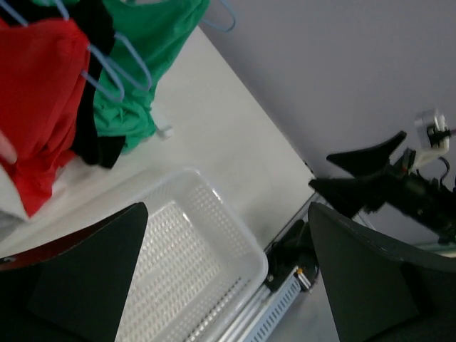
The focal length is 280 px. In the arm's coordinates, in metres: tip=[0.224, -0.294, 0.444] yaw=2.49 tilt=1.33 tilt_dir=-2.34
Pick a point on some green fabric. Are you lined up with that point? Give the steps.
Green fabric: pixel (159, 28)
Going straight down, the gripper lands at: (124, 271)
Error right in the image ≈ -0.032 m (measured parallel to the ground, though from here the point appears right of the landing spot)
Error up in the image ≈ 0.316 m
Image right, in the arm's axes = (cos(yaw), sin(yaw)) = (cos(2.49), sin(2.49)) = (-0.795, 0.606)
Image up, in the arm's axes = (-sin(yaw), cos(yaw)) = (-0.606, -0.795)
Move = error right × image right + error up × image up = -0.032 × (-0.795, 0.606) + 0.316 × (-0.606, -0.795) = (-0.166, -0.271) m
New position = tip + move = (0.224, -0.294) + (-0.166, -0.271) = (0.058, -0.565) m
Distance to move = √((-0.166)² + (-0.271)²) = 0.318 m
Lined up (within 0.02 m)? 0.318 ≥ 0.02, so no
